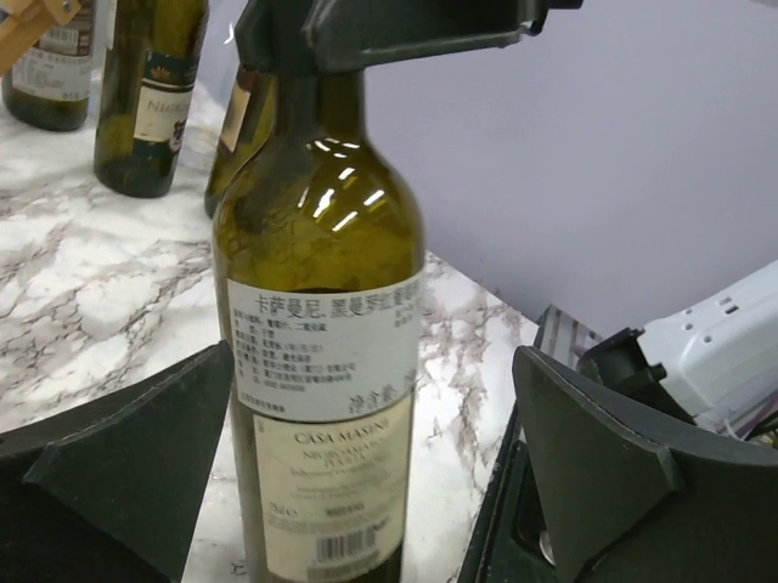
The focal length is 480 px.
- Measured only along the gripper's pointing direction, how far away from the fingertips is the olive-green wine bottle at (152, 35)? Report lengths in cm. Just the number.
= 33.2
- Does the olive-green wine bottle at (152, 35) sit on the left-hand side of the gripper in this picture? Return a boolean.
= true
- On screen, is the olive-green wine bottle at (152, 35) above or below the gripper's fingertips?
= above
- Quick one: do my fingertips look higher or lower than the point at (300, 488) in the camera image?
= higher
